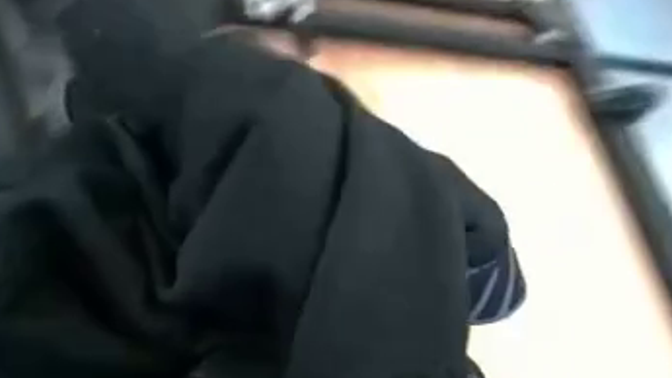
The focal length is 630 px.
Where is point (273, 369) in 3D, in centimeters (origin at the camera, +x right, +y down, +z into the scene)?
(-0.8, 2.2, 7.6)

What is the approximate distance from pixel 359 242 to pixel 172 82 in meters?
0.052

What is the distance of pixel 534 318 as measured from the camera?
1.567ft

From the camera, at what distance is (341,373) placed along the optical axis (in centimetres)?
7.2

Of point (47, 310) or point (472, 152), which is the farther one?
point (472, 152)

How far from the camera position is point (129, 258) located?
10.9cm

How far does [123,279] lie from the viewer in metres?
0.106

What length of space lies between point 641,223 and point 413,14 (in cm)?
26.7

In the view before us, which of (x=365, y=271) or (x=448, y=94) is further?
(x=448, y=94)

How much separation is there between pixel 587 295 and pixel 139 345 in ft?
1.520

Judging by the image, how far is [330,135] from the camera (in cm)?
10.3

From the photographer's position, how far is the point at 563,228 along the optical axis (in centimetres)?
53.9

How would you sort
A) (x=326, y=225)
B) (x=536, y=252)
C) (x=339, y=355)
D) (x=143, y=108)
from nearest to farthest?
1. (x=339, y=355)
2. (x=326, y=225)
3. (x=143, y=108)
4. (x=536, y=252)

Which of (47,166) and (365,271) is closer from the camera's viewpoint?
(365,271)

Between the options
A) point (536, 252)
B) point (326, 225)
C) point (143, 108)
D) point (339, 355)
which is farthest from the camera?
point (536, 252)

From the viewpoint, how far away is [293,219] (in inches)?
3.73

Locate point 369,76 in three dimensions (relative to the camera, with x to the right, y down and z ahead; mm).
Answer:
(26, -93, 546)

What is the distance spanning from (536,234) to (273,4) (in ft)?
0.913

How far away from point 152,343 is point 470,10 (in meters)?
0.598

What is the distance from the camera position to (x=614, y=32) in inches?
96.32

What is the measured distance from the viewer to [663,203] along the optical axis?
1.921 ft

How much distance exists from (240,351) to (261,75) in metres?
0.051

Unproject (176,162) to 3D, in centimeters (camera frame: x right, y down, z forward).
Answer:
(-2.9, -0.5, 11.4)
